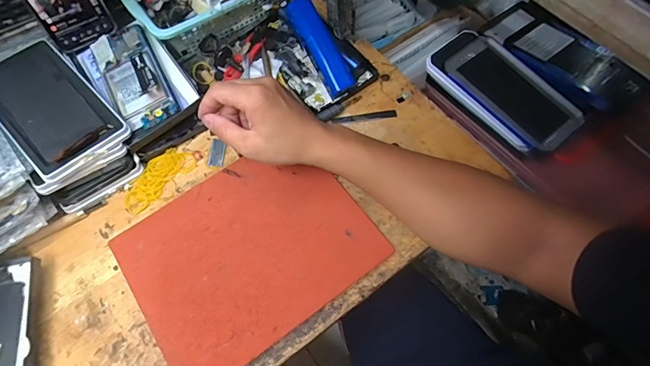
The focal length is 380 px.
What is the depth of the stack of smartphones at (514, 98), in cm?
50.8
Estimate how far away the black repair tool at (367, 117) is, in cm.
50.5
